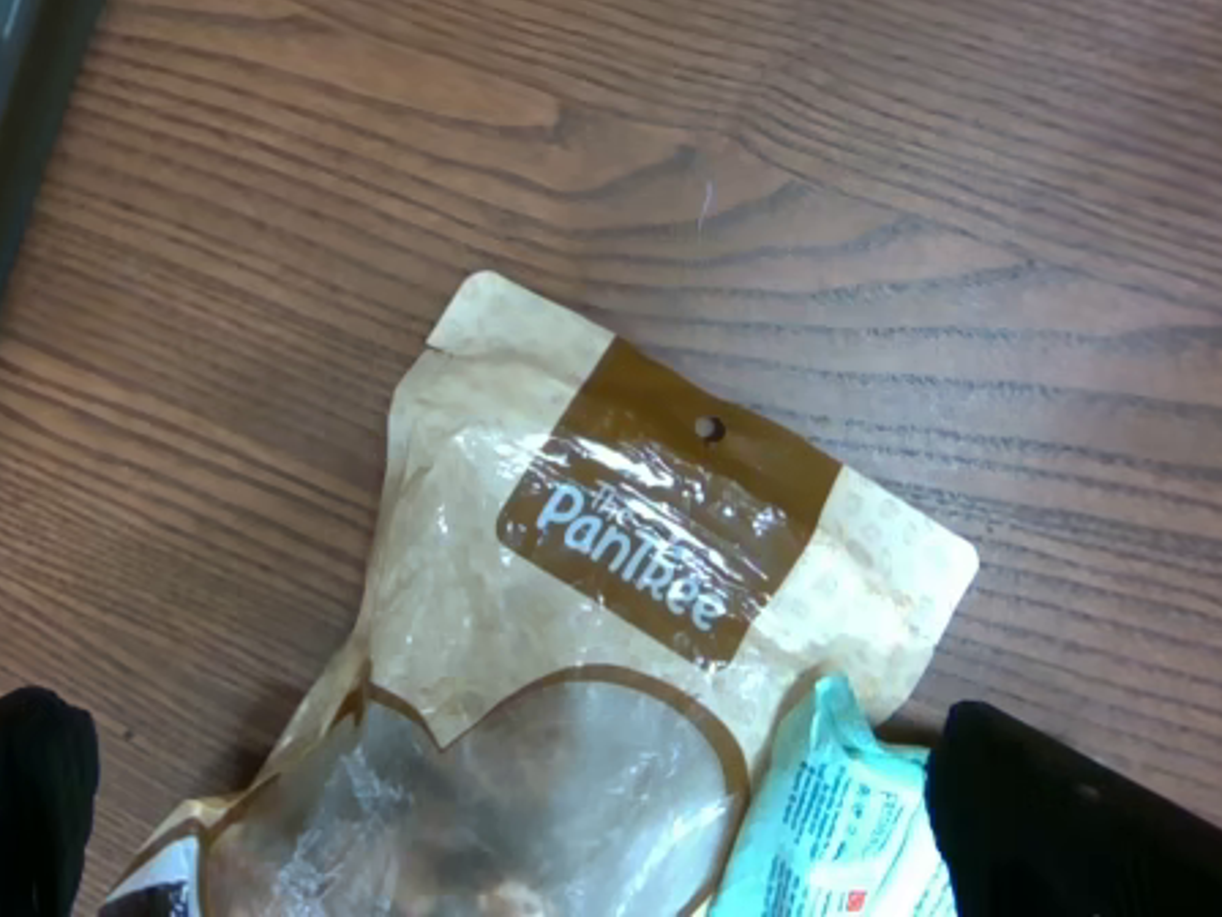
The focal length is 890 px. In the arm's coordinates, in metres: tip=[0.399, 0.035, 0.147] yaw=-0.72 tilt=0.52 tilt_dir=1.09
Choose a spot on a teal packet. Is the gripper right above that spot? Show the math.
Teal packet: at (836, 852)
Going straight down, the gripper lands at: (565, 585)
Gap right in the picture ≈ 0.063 m
Gap up in the picture ≈ -0.060 m
Picture right, in the arm's axes = (cos(yaw), sin(yaw)) = (cos(-0.72), sin(-0.72)) = (0.752, -0.659)
Picture up, in the arm's axes = (-sin(yaw), cos(yaw)) = (0.659, 0.752)
Move = gap right · picture right + gap up · picture up = 0.063 · (0.752, -0.659) + (-0.060) · (0.659, 0.752) = (0.008, -0.087) m
Target = tip + move = (0.399, 0.035) + (0.008, -0.087) = (0.407, -0.052) m
Distance to move = √(0.008² + (-0.087)²) = 0.087 m
Lined up (within 0.02 m)? 0.087 ≥ 0.02, so no
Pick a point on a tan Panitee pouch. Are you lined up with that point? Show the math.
Tan Panitee pouch: at (642, 563)
Going straight down, the gripper lands at: (565, 585)
Gap right in the picture ≈ 0.019 m
Gap up in the picture ≈ 0.005 m
Picture right, in the arm's axes = (cos(yaw), sin(yaw)) = (cos(-0.72), sin(-0.72)) = (0.752, -0.659)
Picture up, in the arm's axes = (-sin(yaw), cos(yaw)) = (0.659, 0.752)
Move = gap right · picture right + gap up · picture up = 0.019 · (0.752, -0.659) + 0.005 · (0.659, 0.752) = (0.018, -0.009) m
Target = tip + move = (0.399, 0.035) + (0.018, -0.009) = (0.417, 0.026) m
Distance to move = √(0.018² + (-0.009)²) = 0.02012 m
Lined up (within 0.02 m)? 0.02012 ≥ 0.02, so no
